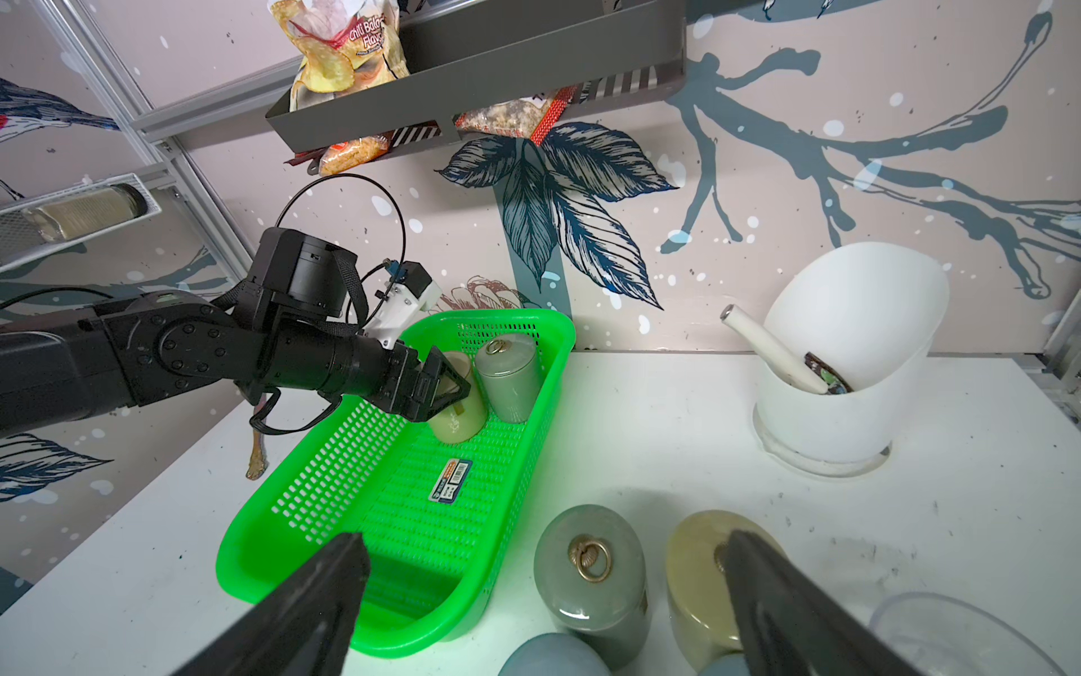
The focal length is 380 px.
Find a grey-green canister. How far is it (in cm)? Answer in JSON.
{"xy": [587, 561], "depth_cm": 25.9}
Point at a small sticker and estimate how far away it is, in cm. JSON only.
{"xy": [445, 494], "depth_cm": 43.7}
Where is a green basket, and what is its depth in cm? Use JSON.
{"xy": [354, 480], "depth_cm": 45.1}
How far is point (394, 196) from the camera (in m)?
0.597
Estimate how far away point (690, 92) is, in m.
0.422
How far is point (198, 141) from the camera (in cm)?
62.4
